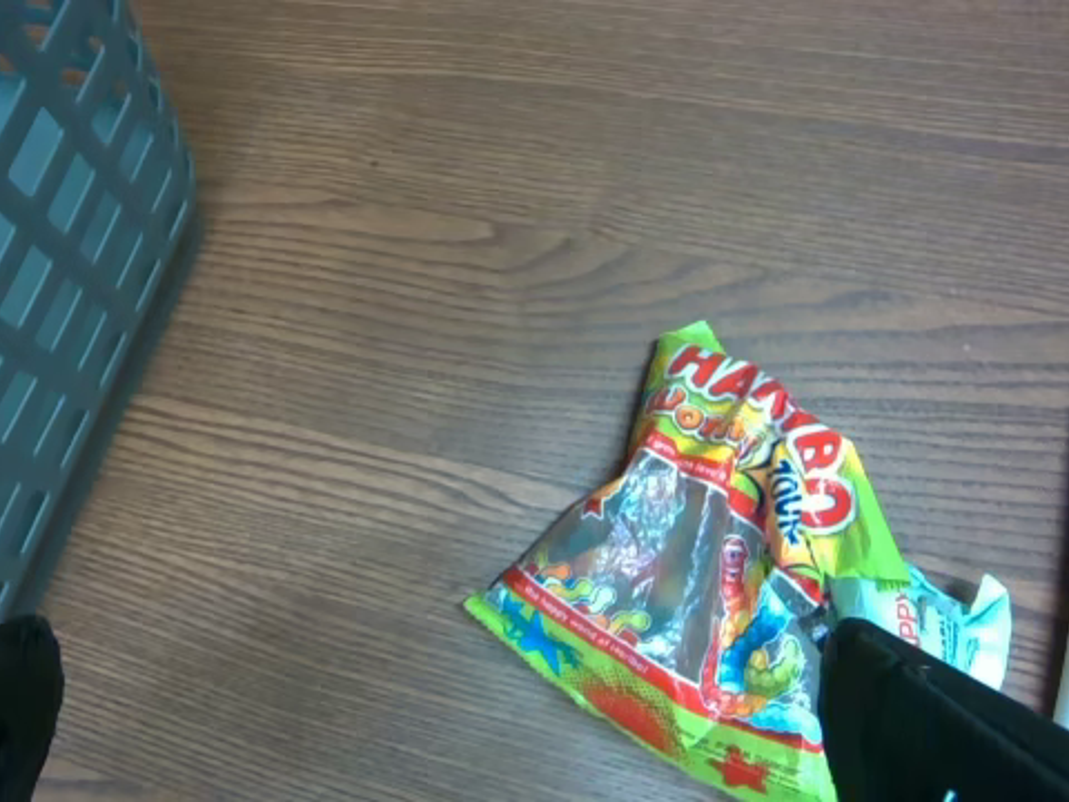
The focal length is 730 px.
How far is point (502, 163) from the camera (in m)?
0.373
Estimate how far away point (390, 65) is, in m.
0.399
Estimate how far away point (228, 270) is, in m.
0.368
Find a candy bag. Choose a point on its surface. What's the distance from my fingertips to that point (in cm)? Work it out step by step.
Where the fingertips would meet: pixel (424, 659), depth ≈ 9.5 cm
Candy bag: pixel (658, 604), depth ≈ 26.7 cm
Forward = object depth − fingertip depth = 26.7 − 9.5 = 17.2 cm
Right of the fingertips ≈ 8.4 cm
Down from the fingertips ≈ 4.1 cm
Straight-line distance = √(forward² + right² + down²) = √(17.2² + 8.4² + 4.1²) = 19.6 cm
